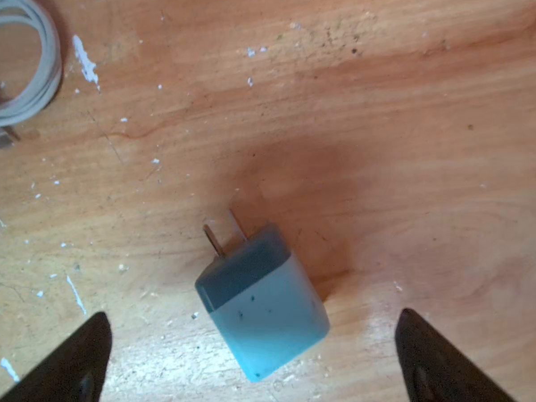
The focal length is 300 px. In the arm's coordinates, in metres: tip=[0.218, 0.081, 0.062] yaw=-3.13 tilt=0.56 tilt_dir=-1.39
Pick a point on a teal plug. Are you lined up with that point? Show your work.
Teal plug: pixel (254, 288)
Where the gripper would land: (263, 297)
Gap right in the image ~ -0.004 m
Gap up in the image ~ 0.003 m
Image right, in the arm's axes = (cos(yaw), sin(yaw)) = (cos(-3.13), sin(-3.13)) = (-1.000, -0.012)
Image up, in the arm's axes = (-sin(yaw), cos(yaw)) = (0.012, -1.000)
Move = gap right * image right + gap up * image up = -0.004 * (-1.000, -0.012) + 0.003 * (0.012, -1.000) = (0.004, -0.003) m
Target = tip + move = (0.218, 0.081) + (0.004, -0.003) = (0.222, 0.078) m
Length of the move = sqrt(0.004**2 + (-0.003)**2) = 0.005 m
Lined up (within 0.02 m)? 0.005 < 0.02, so yes
